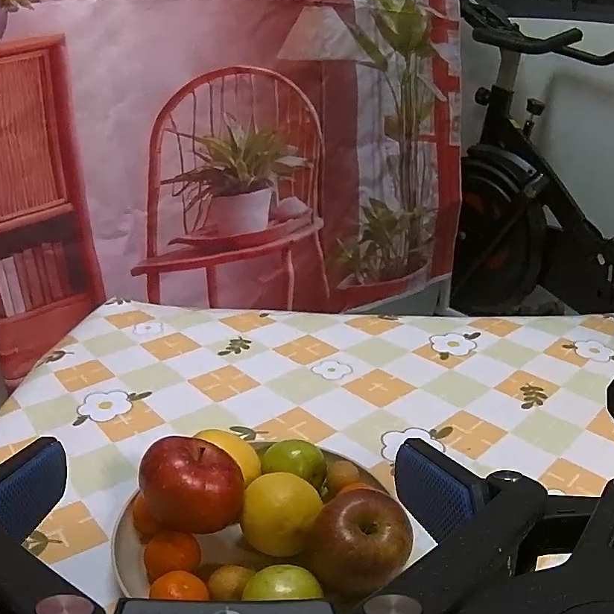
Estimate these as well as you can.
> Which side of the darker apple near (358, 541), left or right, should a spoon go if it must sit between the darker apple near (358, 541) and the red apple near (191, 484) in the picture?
left
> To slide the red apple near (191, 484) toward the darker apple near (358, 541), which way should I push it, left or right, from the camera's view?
right
